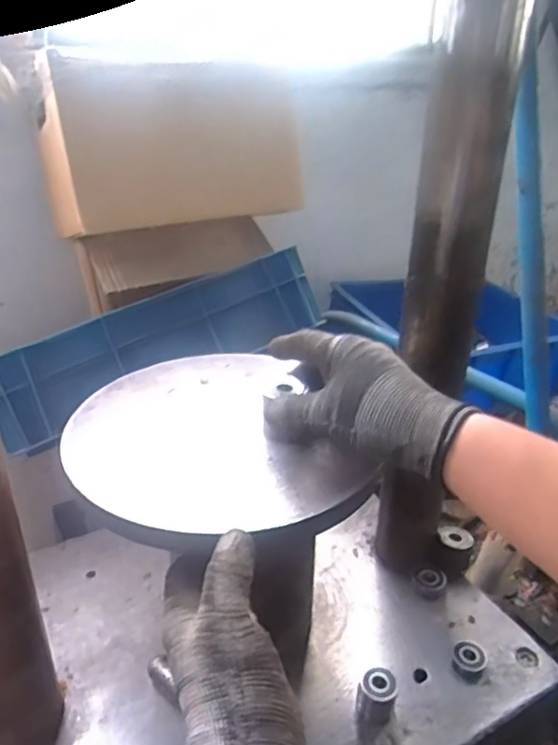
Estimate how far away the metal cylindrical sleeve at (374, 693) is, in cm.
48.0
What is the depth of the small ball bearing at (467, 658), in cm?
52.6
